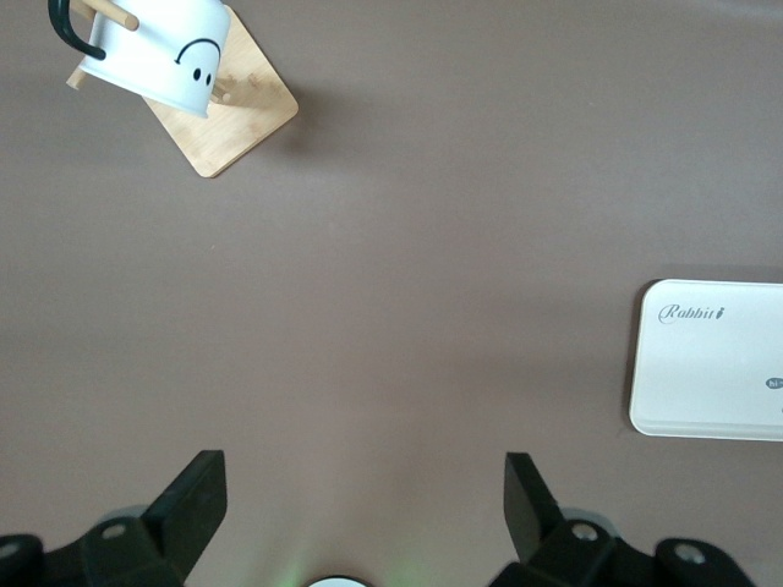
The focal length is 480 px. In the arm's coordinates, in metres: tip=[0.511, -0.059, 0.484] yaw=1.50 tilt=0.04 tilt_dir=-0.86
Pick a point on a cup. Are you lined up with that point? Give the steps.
Cup: at (166, 60)
Going straight down, the gripper lands at: (397, 303)
Offset right in the picture ≈ -0.155 m
Offset up in the picture ≈ 0.215 m
Picture right, in the arm's axes = (cos(yaw), sin(yaw)) = (cos(1.50), sin(1.50)) = (0.071, 0.997)
Picture up, in the arm's axes = (-sin(yaw), cos(yaw)) = (-0.997, 0.071)
Move = offset right × picture right + offset up × picture up = -0.155 × (0.071, 0.997) + 0.215 × (-0.997, 0.071) = (-0.225, -0.139) m
Target = tip + move = (0.511, -0.059) + (-0.225, -0.139) = (0.286, -0.198) m
Length of the move = √((-0.225)² + (-0.139)²) = 0.264 m
Lined up (within 0.02 m)? 0.264 ≥ 0.02, so no
